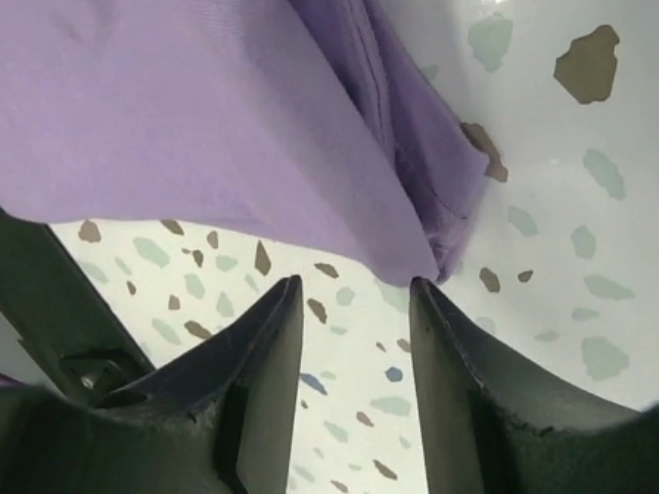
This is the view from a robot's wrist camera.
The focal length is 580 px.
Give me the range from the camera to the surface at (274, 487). 103 mm
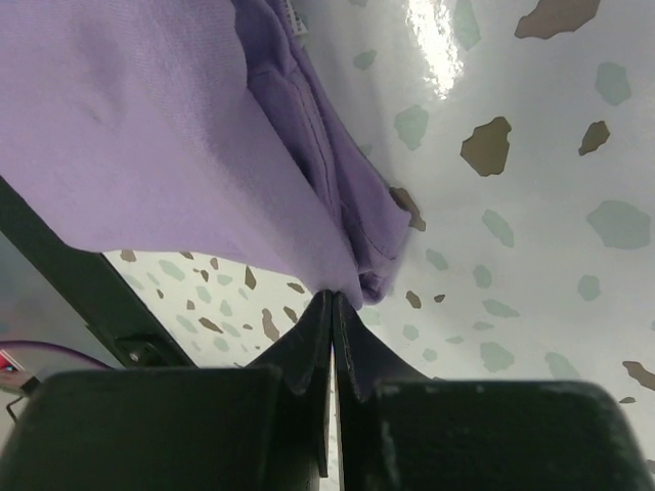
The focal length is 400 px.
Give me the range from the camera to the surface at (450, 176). 137 mm
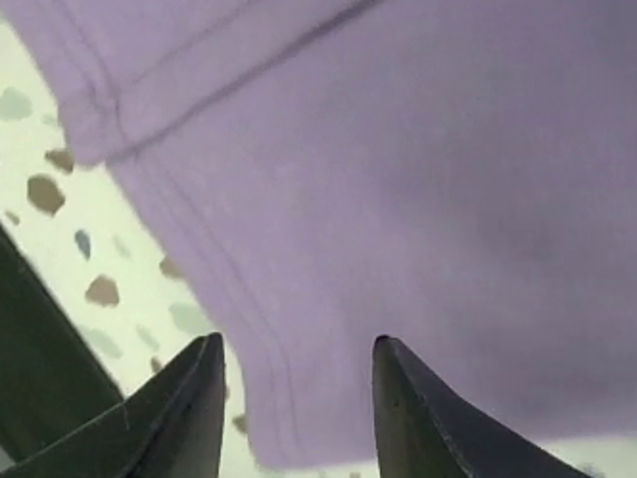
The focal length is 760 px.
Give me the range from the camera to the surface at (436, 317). 199 mm
